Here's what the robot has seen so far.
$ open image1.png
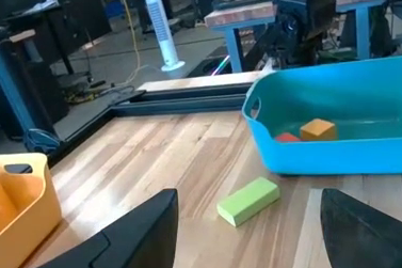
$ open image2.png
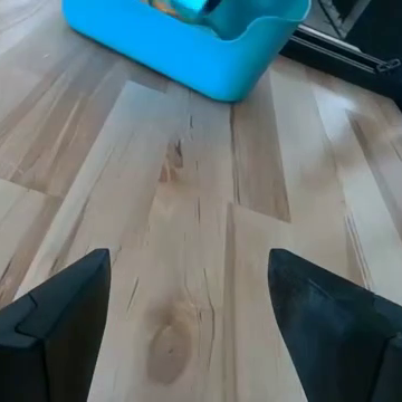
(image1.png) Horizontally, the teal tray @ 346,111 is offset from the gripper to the right.
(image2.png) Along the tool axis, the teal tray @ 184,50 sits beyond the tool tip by 8.1 inches.
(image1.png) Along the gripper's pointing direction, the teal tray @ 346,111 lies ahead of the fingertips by 13.6 inches.
